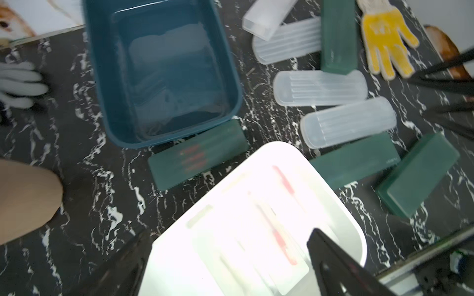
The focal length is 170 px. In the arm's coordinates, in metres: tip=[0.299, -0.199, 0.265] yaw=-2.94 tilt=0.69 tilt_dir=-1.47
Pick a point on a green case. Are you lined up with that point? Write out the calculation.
Green case: at (361, 158)
Spot straight below the gripper: (222, 199)
Offset right in the picture ≈ 0.294 m
Offset up in the picture ≈ 0.075 m
Picture right, in the arm's axes = (cos(yaw), sin(yaw)) = (cos(-2.94), sin(-2.94)) = (-0.980, -0.200)
Picture up, in the arm's axes = (-sin(yaw), cos(yaw)) = (0.200, -0.980)
Move = offset right · picture right + offset up · picture up = 0.294 · (-0.980, -0.200) + 0.075 · (0.200, -0.980) = (-0.273, -0.132) m
Target = tip + move = (0.299, -0.199) + (-0.273, -0.132) = (0.026, -0.331) m
Distance to move = √((-0.273)² + (-0.132)²) = 0.303 m
Lined up (within 0.02 m)? 0.303 ≥ 0.02, so no
